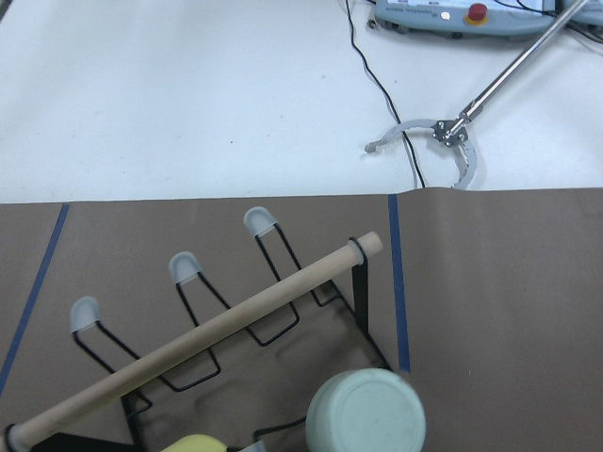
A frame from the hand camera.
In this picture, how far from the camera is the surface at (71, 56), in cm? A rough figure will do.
about 87cm
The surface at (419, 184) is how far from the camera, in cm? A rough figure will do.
about 63cm
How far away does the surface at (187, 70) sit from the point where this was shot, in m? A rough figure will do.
about 0.81m
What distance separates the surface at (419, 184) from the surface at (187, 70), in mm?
about 479mm
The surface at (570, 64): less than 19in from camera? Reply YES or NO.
NO
